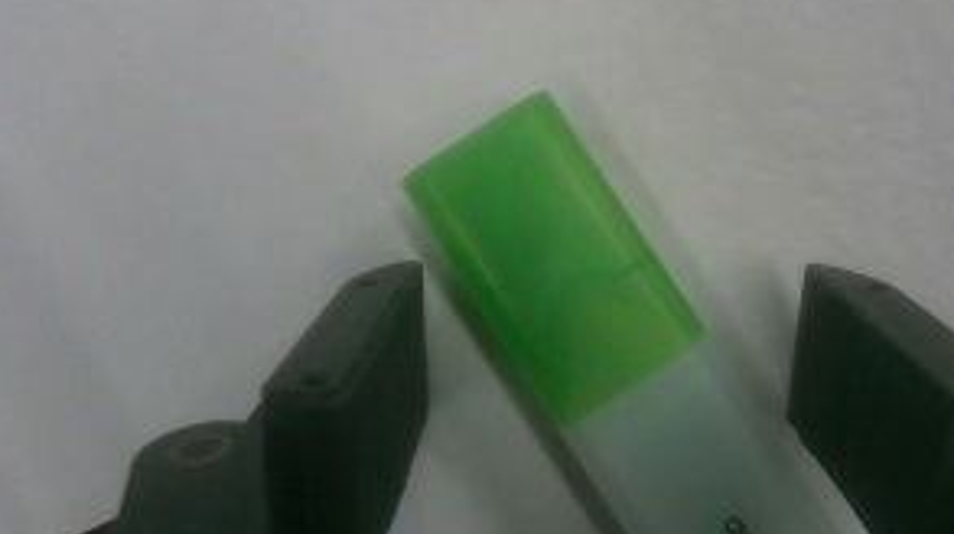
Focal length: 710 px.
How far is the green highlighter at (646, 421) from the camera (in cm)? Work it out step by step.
Physical span ≈ 2.2 cm
Edges: (581, 465), (716, 375)
Apparent span = √((716 - 581)² + (465 - 375)²) = 162 px
Distance from the camera = focal length × physical span / apparent span = 710 × 2.2 / 162 = 9.6 cm
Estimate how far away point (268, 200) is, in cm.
11.0
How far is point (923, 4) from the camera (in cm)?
11.4
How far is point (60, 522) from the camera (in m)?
0.11
